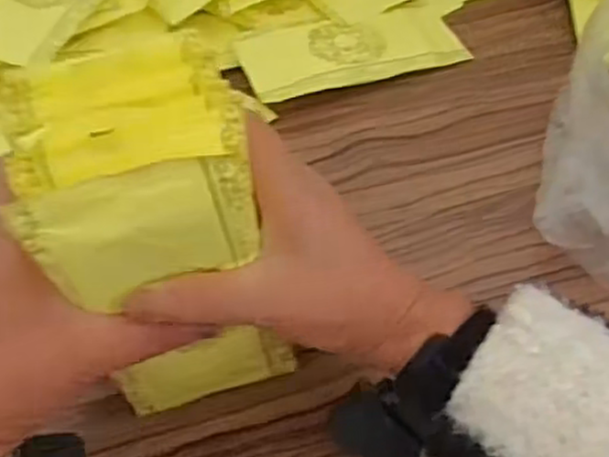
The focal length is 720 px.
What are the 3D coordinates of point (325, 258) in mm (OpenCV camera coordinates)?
(9, 13, 317)

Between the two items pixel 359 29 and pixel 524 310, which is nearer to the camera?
pixel 524 310

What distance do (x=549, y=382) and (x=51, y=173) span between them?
0.207 m

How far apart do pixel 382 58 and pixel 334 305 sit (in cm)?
29.9

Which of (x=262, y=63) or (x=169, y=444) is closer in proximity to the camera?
(x=169, y=444)

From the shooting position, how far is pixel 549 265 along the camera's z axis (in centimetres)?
42.6

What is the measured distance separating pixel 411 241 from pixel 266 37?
21.3cm

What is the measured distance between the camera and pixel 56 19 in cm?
53.6

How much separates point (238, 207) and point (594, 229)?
9.02 inches

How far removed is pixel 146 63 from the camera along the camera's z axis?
291 mm

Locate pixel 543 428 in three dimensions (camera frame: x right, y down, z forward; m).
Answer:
(0.094, 0.078, 0.279)

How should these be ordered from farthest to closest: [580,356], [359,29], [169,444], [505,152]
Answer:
1. [359,29]
2. [505,152]
3. [169,444]
4. [580,356]

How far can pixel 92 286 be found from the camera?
0.296m

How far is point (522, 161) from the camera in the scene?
0.489m

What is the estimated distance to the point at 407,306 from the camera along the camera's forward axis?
313 mm

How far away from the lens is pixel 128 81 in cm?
28.4

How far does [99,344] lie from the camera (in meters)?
0.307

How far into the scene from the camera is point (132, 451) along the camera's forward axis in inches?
14.89

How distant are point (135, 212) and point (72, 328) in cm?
6.2

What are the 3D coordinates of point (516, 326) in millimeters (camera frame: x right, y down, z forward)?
(89, 41, 297)

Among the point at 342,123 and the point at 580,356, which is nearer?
the point at 580,356

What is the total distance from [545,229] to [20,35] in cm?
39.4

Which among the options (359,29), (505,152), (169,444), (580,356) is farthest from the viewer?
(359,29)
